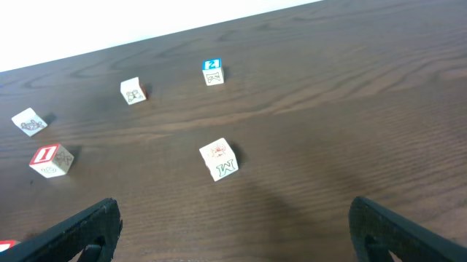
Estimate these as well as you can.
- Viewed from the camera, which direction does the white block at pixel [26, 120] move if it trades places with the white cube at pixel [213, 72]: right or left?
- Right.
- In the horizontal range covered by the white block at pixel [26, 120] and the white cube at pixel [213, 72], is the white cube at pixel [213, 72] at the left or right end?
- Right.
